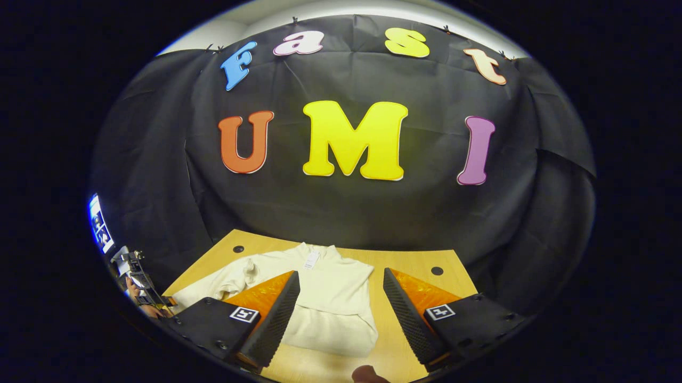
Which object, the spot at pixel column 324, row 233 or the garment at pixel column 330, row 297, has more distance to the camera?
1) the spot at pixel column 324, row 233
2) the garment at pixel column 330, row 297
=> 1
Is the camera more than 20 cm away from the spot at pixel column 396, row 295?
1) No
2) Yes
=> 1
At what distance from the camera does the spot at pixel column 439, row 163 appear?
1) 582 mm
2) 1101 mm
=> 1
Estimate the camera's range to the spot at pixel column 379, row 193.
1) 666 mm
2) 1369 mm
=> 1
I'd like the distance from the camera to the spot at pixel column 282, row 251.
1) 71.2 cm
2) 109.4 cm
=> 1
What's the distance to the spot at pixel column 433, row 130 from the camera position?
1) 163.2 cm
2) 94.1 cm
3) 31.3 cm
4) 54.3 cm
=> 4
